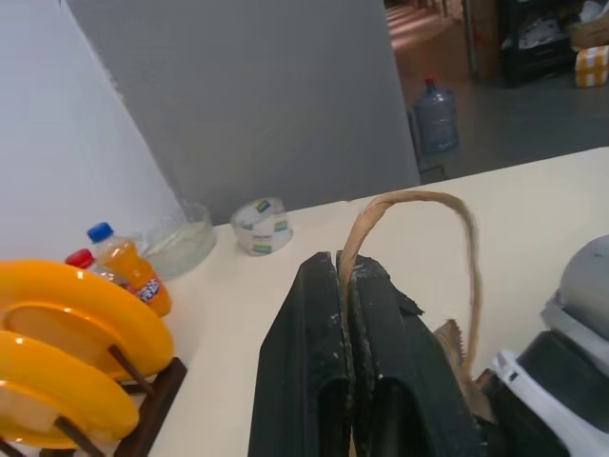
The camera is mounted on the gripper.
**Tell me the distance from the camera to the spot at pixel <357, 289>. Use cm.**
7.4 centimetres

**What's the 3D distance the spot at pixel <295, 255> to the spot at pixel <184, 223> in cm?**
28.5 centimetres

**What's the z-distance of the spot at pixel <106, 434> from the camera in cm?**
32.4 centimetres

